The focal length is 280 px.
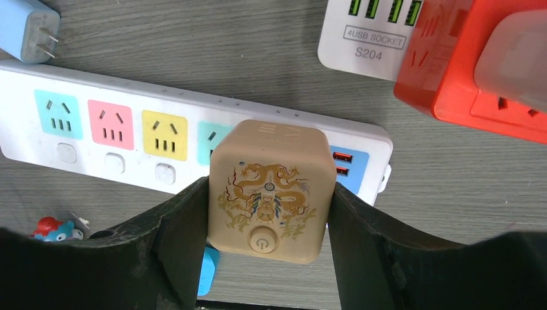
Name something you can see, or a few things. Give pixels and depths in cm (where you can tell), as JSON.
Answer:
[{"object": "white USB socket block", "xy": [374, 31], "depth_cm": 15.5}, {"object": "red cube adapter", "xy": [471, 71], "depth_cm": 10.1}, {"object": "USB ports", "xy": [342, 163]}, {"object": "tan cube plug", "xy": [271, 187], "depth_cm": 12.1}]

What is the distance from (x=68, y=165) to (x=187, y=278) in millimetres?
183

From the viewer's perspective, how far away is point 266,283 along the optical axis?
28.3cm

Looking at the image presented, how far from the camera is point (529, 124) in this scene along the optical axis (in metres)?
0.104

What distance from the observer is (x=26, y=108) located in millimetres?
208

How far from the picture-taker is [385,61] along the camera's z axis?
160mm

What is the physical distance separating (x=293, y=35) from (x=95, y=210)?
0.254 meters

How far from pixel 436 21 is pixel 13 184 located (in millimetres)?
384

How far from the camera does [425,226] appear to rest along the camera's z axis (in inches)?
9.12

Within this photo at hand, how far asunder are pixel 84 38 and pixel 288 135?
0.610 ft

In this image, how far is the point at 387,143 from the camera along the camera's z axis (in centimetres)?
17.9

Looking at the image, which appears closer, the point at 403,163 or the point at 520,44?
the point at 520,44

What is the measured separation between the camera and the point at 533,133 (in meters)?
0.104

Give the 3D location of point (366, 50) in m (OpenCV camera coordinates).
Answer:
(0.052, -0.060, 0.159)

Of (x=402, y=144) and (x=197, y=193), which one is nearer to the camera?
(x=197, y=193)

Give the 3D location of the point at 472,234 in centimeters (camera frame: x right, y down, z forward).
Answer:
(16.3, 6.5, 22.8)

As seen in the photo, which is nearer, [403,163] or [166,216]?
[166,216]

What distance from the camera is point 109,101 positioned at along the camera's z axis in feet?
0.643
